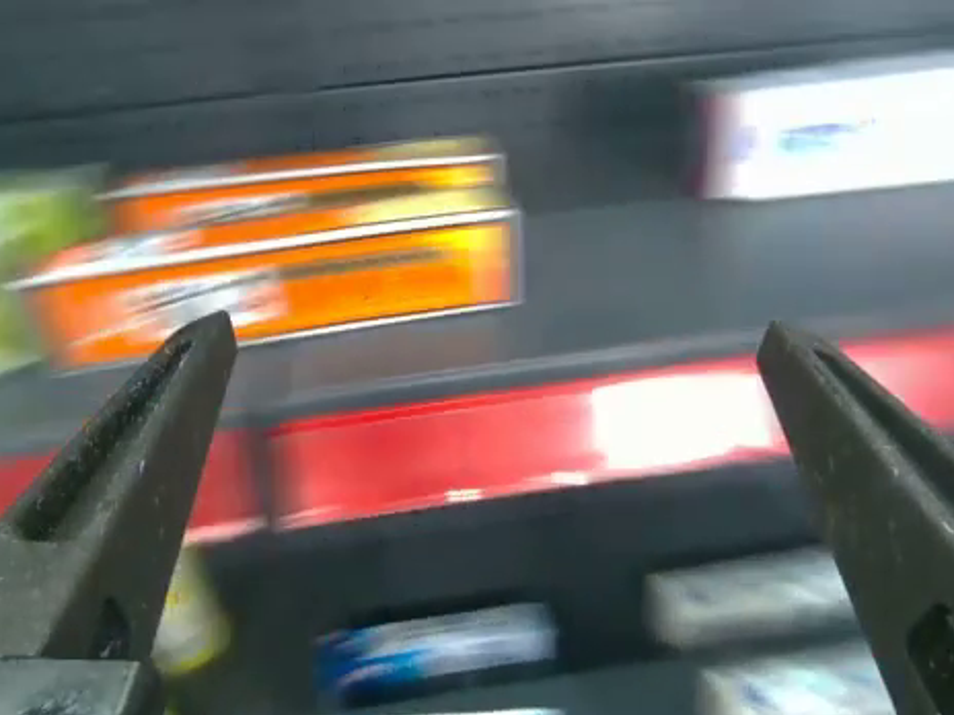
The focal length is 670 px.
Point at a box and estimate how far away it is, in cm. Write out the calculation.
Pixel: (406, 257)
Edges: (262, 221), (279, 337)
Size in pixels = √((279 - 262)² + (337 - 221)²) = 117 px
True size ≈ 4.8 cm
Distance = focal length · true size / size in pixels = 670 · 4.8 / 117 = 27.5 cm
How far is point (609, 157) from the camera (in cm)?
45.3
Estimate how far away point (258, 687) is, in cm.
59.9
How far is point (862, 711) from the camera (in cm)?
54.3
